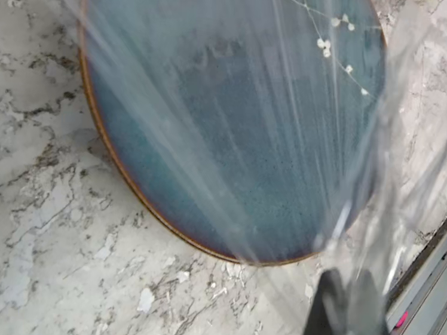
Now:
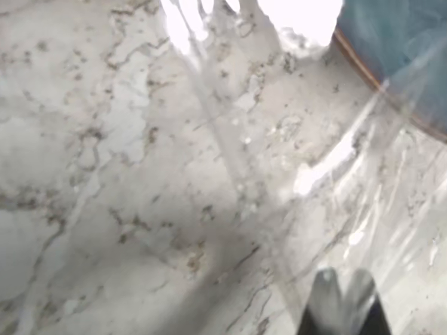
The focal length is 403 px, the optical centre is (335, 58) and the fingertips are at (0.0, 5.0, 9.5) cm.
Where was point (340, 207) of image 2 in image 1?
[175, 316]
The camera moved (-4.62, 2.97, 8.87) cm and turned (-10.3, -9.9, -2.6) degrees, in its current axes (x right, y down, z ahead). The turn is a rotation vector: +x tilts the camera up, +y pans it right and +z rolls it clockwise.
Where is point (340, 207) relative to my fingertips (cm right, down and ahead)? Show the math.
Match in image 1: (175, 316)
Lens distortion: small
With the camera's turn undone = (175, 316) rotated by (10.3, 9.9, 2.6) degrees = (253, 209)
Parallax in x = 253 − 340 = -87 px
Pixels from centre = 253 − 335 = -82 px
Depth = (focal length × move right − pixels from centre × move ahead) / parallax = (403 × (-4.62) − (-82) × 8.87) / (-87) = (-1861.86 − (-727.34)) / (-87) = -1134.52 / (-87) = 13.0 cm
Right of the camera ≈ 0.1 cm
Down from the camera ≈ 4.5 cm
Offset = (right, down, depth) − fingertips = (0.1, 4.5, 13.0) − (0.0, 5.0, 9.5) = (0.1, -0.5, 3.5) cm
Between the fingers? no
